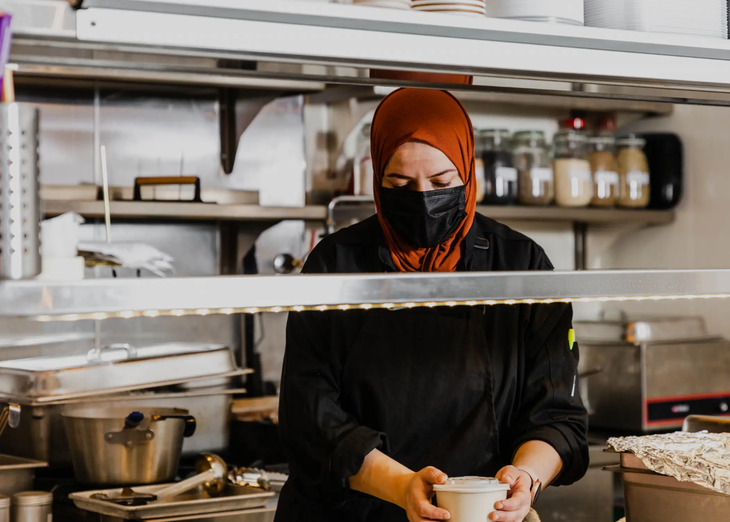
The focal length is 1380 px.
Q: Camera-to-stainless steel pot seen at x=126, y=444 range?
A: About 9.3 feet.
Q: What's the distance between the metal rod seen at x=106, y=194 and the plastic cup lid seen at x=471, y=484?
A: About 2.2 feet.
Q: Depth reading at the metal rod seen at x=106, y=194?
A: About 6.7 feet.
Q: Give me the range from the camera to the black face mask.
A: About 7.4 feet.
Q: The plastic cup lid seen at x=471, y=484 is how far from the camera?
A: About 6.3 feet.
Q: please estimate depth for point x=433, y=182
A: About 7.4 feet.
